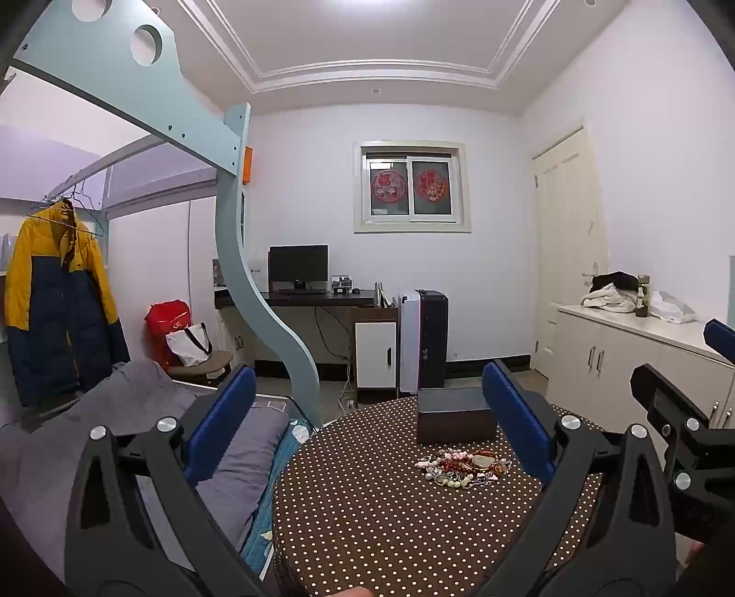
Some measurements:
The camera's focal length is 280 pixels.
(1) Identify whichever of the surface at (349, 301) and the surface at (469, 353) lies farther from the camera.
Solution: The surface at (469, 353)
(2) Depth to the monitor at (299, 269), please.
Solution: Around 2.29 metres
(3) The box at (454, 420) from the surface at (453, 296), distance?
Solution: Around 2.06 metres
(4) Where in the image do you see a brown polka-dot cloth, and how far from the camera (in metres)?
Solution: (367, 514), 0.27 metres
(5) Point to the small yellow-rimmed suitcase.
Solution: Small yellow-rimmed suitcase not visible
